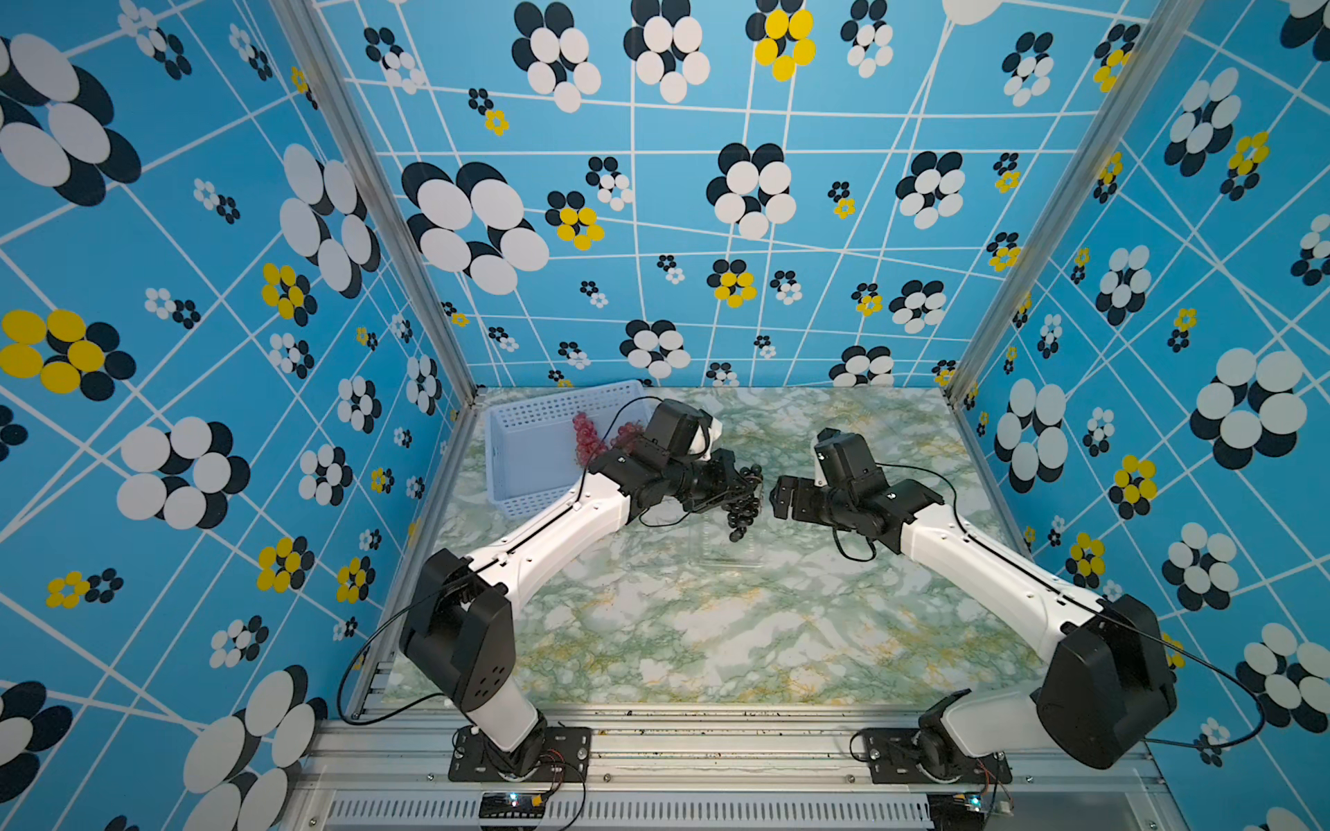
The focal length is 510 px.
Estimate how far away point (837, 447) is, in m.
0.657
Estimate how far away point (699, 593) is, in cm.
91.5
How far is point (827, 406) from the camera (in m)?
1.182
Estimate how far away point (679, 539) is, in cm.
98.5
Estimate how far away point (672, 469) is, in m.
0.673
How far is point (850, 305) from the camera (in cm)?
108.4
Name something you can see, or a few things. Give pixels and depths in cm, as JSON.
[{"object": "red grape bunch", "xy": [583, 426], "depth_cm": 112.0}]
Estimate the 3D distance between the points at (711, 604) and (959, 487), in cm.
58.1
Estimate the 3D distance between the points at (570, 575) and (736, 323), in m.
0.616
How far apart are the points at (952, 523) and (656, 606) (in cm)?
52.9
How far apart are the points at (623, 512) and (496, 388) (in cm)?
80.8
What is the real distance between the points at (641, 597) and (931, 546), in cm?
52.4
